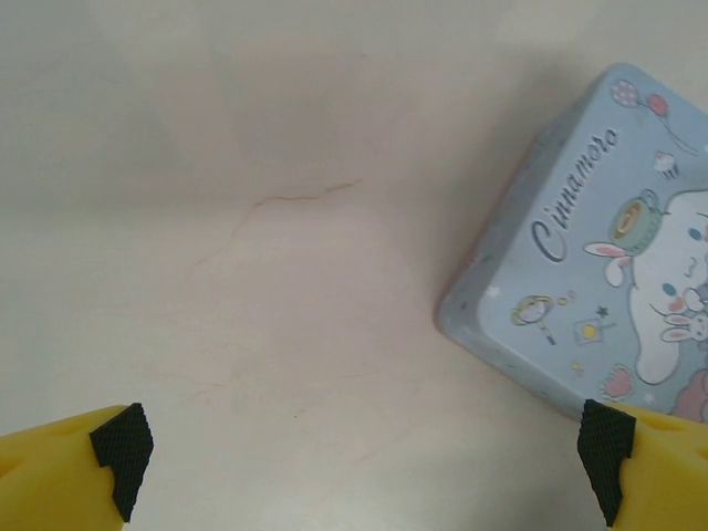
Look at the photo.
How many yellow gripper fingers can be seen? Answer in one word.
Two
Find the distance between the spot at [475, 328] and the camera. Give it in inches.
8.0 inches.
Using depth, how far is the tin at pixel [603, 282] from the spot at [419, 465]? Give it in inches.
5.8 inches.
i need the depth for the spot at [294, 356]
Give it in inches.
10.3 inches.
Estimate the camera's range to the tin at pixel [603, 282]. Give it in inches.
8.4 inches.
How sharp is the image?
The image is a little soft and grainy, but the main shapes are still clear.
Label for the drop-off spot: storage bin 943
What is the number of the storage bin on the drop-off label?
Bin 943
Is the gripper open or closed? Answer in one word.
Open
